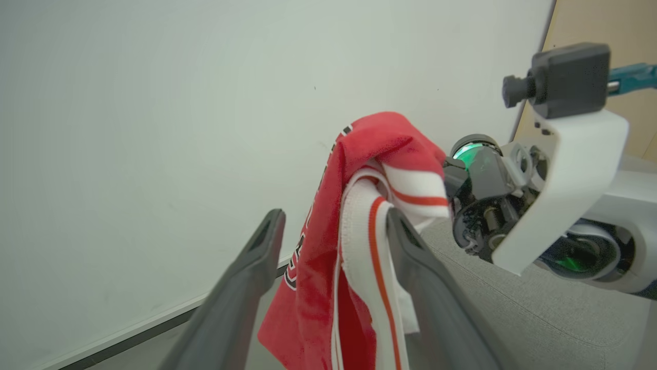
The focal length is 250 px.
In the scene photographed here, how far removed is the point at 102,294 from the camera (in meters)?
0.573

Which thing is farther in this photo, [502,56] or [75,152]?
[502,56]

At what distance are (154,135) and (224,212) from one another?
246mm

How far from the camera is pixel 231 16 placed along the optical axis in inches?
19.83

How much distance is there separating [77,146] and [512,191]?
66.4cm

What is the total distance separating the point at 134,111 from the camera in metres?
0.476

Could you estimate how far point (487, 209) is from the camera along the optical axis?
16.2 centimetres

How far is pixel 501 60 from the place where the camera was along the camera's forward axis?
1.109 m

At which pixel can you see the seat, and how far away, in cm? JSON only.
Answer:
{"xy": [513, 318], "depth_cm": 41.2}

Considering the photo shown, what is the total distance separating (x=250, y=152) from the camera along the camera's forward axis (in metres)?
0.642

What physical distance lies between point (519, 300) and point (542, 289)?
45 millimetres

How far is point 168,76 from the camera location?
1.591ft

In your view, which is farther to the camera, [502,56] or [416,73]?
[502,56]

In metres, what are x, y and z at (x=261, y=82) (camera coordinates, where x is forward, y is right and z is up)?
(0.589, -0.164, 0.269)

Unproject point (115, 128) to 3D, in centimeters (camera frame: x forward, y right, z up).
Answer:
(47.0, -41.8, 13.1)

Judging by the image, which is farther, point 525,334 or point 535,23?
point 535,23

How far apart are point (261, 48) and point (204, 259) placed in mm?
563

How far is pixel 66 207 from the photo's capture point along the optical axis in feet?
1.547
